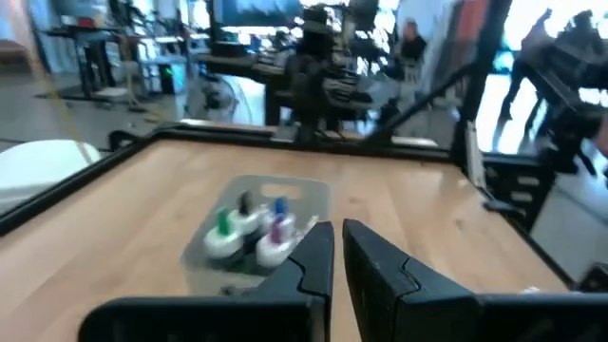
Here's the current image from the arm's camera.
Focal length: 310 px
The pale grey rectangular tray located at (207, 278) lies to the gripper's left.
To be level with the pale grey rectangular tray, the gripper must still advance 0.114 metres.
According to the wrist camera, the pale grey rectangular tray sits relative to the claw's center line at 0.114 metres down.
